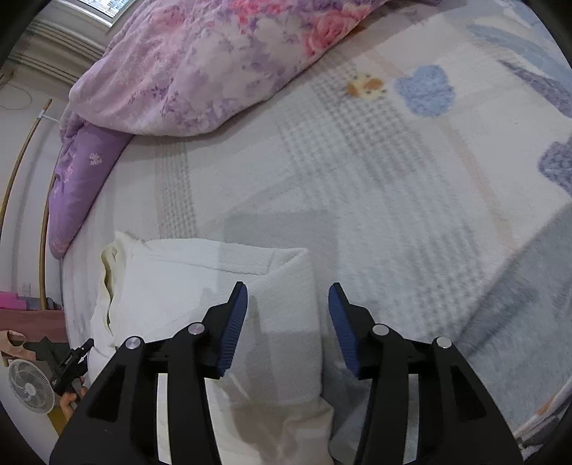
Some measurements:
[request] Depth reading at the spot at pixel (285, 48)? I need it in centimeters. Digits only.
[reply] 15.5
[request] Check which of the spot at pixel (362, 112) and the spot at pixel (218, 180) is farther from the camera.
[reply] spot at pixel (218, 180)
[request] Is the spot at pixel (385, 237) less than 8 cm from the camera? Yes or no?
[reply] no
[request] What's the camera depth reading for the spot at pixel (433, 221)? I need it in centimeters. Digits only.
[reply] 12.9
